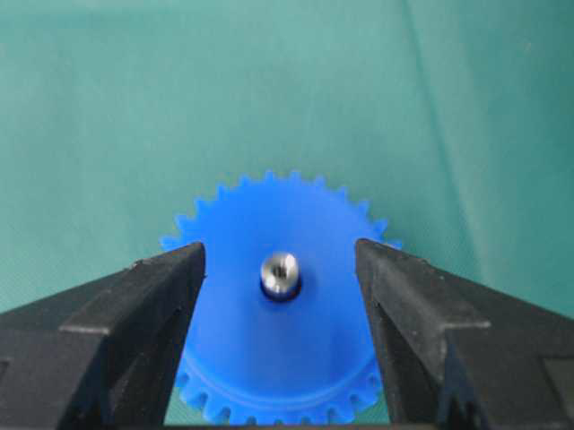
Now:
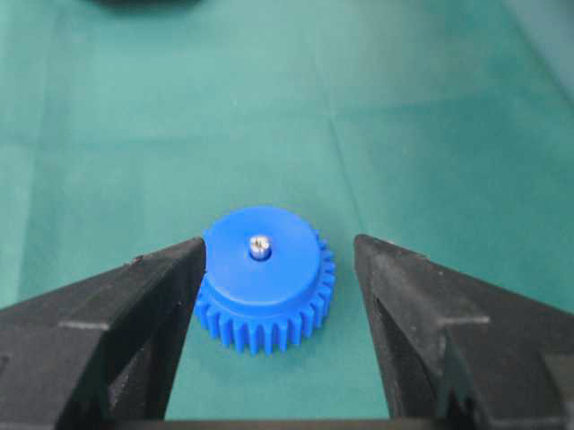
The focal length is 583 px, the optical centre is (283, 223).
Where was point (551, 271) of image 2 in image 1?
out of view
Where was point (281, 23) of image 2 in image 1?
out of view
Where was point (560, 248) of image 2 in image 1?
out of view
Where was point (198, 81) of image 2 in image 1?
out of view
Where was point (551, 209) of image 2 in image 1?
out of view
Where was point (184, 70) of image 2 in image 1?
out of view
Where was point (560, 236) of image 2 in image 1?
out of view
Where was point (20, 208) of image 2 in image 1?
out of view
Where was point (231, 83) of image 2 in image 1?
out of view
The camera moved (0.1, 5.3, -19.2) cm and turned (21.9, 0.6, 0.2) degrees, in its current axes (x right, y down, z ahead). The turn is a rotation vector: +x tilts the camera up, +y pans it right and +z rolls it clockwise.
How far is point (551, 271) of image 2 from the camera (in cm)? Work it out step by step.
In image 1: out of view, so can't triangulate
Depth: about 35.6 cm
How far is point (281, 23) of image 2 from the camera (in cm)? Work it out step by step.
In image 1: out of view, so can't triangulate
Depth: about 52.8 cm
